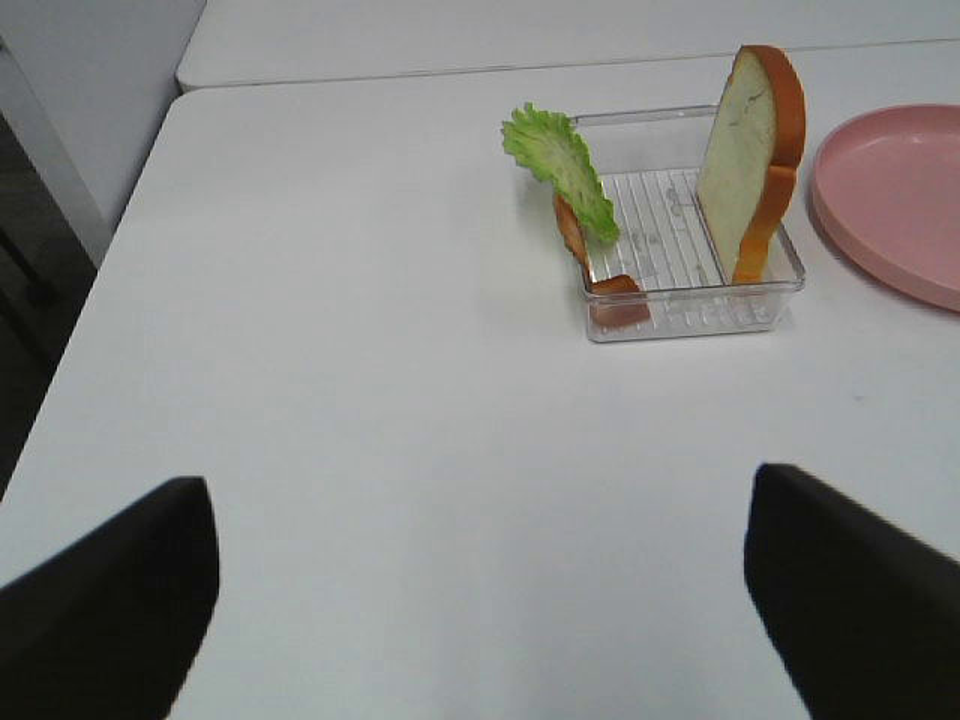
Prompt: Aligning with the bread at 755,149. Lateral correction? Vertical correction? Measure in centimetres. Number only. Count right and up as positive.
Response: (+17.3, +1.4)

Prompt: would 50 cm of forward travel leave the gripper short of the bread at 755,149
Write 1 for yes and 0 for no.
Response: 0

